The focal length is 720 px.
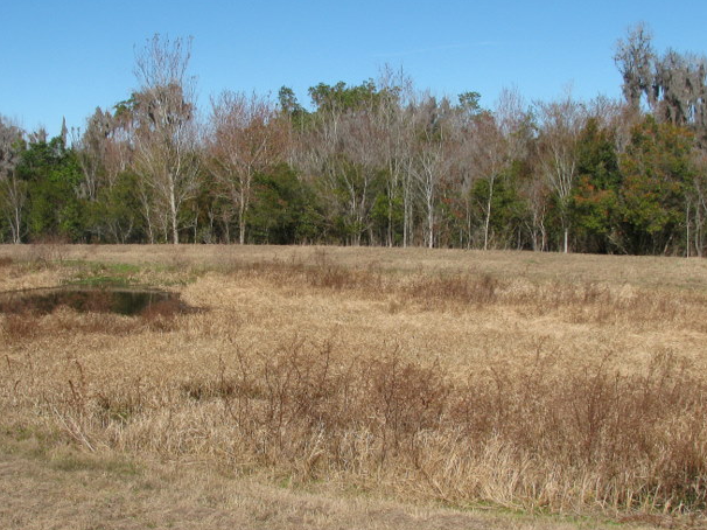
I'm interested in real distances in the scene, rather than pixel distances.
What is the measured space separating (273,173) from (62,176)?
710 inches

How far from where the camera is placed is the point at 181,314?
18.3 meters

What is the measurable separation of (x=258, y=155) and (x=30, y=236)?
1560 centimetres

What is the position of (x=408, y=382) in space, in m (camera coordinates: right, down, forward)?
(0.71, 1.51, 9.34)

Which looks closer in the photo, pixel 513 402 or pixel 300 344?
pixel 513 402

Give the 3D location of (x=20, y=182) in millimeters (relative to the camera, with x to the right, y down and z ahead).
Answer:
(-22308, -5523, 47503)

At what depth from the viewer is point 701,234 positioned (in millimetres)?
44326

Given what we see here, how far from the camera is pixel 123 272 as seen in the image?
29102 mm

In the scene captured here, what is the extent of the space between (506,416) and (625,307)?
11.7 m

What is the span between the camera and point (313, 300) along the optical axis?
20883 millimetres

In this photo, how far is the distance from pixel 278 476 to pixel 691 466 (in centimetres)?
390

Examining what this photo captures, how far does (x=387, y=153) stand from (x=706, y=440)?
137 feet

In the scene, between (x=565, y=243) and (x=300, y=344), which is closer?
(x=300, y=344)

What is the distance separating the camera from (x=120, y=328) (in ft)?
52.5

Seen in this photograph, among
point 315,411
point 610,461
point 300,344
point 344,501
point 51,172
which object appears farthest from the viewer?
point 51,172

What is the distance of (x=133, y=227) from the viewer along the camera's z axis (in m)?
47.9

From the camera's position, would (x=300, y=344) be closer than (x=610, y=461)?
No

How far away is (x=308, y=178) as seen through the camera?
48.5 metres

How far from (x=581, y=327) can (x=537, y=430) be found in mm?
9497

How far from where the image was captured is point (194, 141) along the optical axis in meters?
45.3

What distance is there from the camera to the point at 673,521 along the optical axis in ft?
19.9

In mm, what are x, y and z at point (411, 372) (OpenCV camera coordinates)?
(801, 1508, 10142)

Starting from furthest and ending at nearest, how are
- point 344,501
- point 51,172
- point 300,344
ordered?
1. point 51,172
2. point 300,344
3. point 344,501
